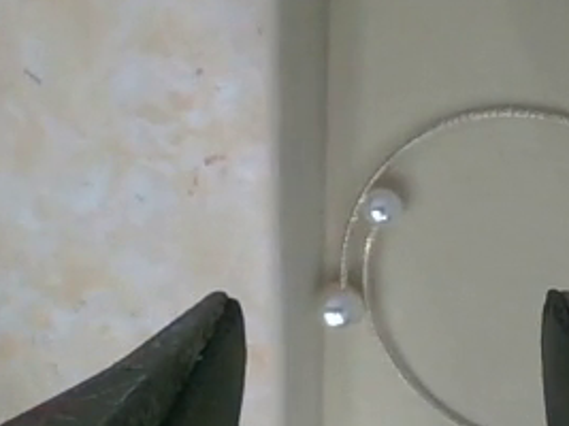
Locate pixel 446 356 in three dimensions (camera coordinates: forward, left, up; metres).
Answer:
(0.288, -0.051, -0.045)

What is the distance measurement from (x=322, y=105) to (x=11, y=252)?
14.6 cm

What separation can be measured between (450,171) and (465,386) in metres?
0.072

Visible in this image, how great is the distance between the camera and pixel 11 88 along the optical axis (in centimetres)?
33.2

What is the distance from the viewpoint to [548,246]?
0.845 ft

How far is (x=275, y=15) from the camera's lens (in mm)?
270

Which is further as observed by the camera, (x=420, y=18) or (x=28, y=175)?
(x=28, y=175)

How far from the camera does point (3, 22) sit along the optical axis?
323 mm

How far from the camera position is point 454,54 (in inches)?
9.86

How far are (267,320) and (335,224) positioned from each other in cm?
4.7

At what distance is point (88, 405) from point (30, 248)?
26.5 cm

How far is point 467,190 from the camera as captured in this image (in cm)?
26.4

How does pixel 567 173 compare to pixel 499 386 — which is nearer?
pixel 567 173

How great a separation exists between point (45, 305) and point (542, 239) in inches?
7.62

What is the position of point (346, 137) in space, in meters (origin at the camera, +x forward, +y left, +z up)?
(0.276, -0.019, 0.023)

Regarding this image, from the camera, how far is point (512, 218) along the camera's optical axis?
260mm

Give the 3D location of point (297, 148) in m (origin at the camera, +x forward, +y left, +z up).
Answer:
(0.284, -0.005, 0.020)

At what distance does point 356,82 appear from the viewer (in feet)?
0.880

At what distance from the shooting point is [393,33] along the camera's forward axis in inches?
10.13

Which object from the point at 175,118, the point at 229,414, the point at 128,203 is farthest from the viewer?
the point at 128,203

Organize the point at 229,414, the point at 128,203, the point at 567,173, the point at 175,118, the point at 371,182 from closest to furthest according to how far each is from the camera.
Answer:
the point at 229,414
the point at 567,173
the point at 371,182
the point at 175,118
the point at 128,203

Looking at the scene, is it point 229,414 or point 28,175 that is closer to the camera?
point 229,414

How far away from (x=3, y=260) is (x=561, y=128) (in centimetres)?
22.0
